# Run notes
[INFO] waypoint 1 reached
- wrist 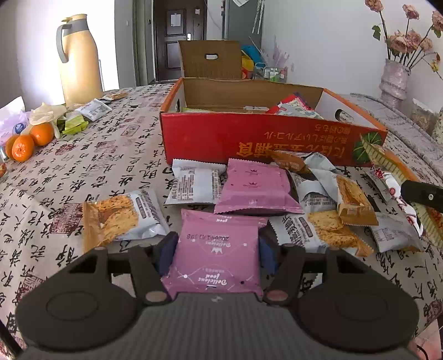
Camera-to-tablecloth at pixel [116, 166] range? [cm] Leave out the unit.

24.9

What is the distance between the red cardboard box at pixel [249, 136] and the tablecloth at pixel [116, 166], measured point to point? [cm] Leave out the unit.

17.3

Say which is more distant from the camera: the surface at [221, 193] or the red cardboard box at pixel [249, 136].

red cardboard box at pixel [249, 136]

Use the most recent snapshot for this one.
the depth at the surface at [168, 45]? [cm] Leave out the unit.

369.2

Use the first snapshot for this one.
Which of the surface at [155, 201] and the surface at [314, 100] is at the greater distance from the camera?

surface at [314, 100]

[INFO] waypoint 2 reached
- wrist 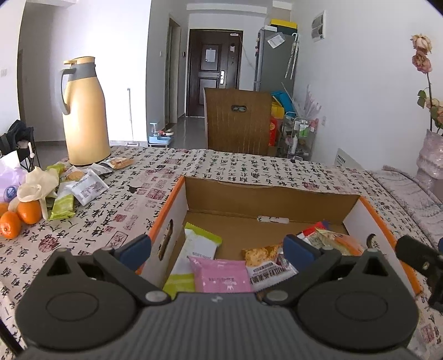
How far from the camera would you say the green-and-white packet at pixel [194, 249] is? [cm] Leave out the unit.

25.5

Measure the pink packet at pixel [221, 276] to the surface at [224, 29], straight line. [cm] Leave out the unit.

472.6

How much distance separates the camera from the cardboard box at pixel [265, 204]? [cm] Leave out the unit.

34.1

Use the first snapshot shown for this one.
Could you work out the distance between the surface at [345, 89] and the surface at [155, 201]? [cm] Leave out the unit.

132.9

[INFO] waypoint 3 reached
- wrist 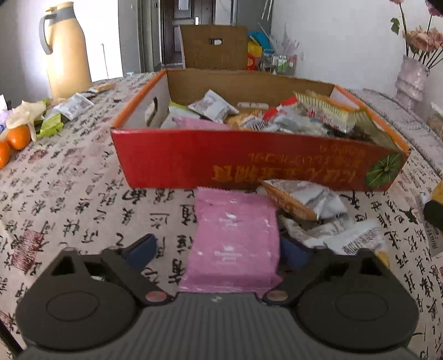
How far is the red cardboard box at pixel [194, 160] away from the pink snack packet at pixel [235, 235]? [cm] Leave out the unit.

7.1

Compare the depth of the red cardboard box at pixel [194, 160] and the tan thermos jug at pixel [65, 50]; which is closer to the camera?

red cardboard box

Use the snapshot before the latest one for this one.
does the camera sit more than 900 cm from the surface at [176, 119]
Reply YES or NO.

NO.

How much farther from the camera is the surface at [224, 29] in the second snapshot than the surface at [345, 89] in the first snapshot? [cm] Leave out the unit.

247.3

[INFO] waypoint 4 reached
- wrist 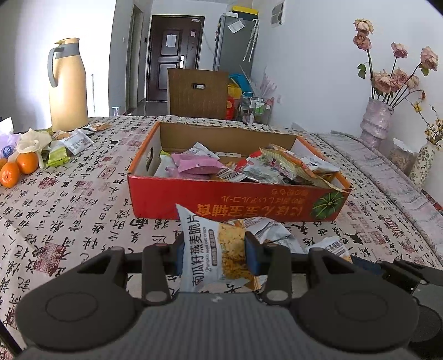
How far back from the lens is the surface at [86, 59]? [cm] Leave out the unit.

190.9

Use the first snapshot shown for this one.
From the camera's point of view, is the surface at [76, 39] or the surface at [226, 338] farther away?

surface at [76, 39]

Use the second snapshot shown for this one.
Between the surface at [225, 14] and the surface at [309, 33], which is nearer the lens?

surface at [309, 33]

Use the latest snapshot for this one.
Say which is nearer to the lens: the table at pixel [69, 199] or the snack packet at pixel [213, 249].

snack packet

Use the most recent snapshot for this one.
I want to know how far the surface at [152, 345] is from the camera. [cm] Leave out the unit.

3.7

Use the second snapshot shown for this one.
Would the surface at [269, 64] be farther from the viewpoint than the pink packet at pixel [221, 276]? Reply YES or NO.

YES.

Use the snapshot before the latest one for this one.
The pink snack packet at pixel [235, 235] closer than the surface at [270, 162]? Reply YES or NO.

YES.

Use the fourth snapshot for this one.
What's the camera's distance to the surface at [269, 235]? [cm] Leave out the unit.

23.5

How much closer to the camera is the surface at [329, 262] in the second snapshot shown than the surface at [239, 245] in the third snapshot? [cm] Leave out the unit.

5.7

